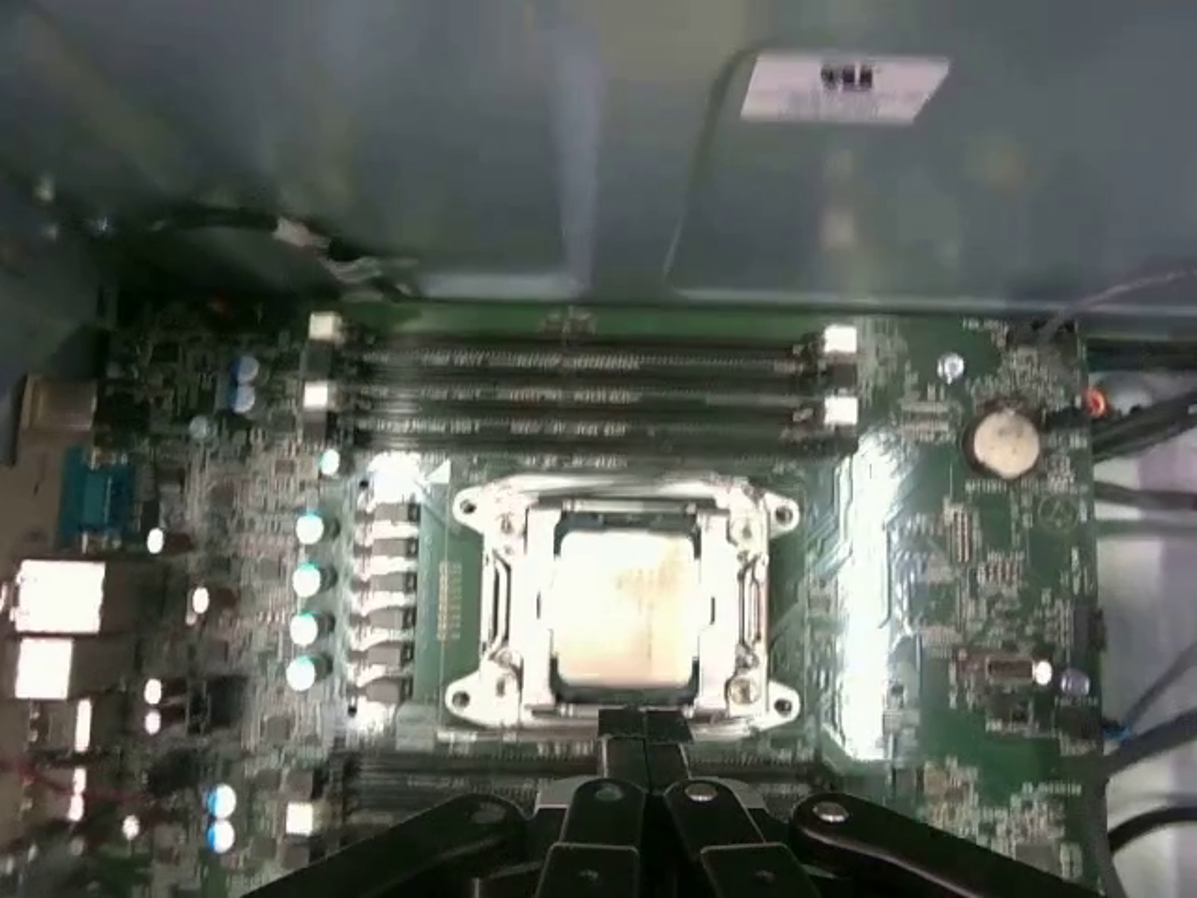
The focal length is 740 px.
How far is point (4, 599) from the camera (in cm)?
19.1
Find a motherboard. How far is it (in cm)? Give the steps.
Pixel: (442, 532)
Edge pixels: (156, 600), (1095, 600)
Span in the image = 1095 − 156 = 939 px
Physical span ≈ 28.5 cm
Depth = focal length × physical span ÷ span in the image = 740 × 28.5 ÷ 939 = 22.5 cm
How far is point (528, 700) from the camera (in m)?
0.214
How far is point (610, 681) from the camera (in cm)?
21.3
